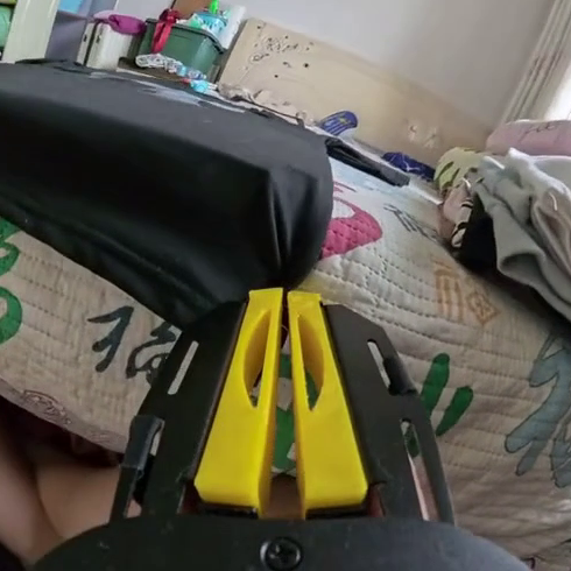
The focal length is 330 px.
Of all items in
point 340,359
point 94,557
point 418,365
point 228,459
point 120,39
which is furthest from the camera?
point 120,39

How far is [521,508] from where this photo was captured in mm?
230

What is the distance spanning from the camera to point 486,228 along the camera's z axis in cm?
29.3

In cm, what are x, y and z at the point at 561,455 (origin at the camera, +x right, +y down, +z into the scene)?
(26.7, 16.0, 22.3)

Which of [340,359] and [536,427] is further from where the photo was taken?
[536,427]

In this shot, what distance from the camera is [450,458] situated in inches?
8.68

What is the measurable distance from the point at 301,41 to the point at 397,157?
4.166 ft

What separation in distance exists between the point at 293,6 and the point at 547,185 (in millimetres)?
2915

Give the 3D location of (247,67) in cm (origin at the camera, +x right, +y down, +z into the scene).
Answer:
(-30.5, -175.4, 230.8)

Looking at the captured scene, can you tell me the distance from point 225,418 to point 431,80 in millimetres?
3042

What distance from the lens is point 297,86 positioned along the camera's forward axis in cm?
234.9

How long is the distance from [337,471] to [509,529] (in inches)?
13.75

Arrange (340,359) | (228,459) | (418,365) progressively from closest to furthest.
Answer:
(228,459), (340,359), (418,365)

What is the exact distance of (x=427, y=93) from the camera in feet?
7.59

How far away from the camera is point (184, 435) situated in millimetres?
68

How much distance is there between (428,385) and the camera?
0.21 m

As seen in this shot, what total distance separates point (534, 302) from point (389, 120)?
8.532 feet

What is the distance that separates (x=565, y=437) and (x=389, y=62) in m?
2.88

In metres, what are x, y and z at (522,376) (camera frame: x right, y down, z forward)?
(0.200, 0.075, 0.227)

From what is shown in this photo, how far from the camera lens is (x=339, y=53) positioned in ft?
7.42

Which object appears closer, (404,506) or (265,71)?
(404,506)

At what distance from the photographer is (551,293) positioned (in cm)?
24.0

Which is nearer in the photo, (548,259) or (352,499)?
(352,499)
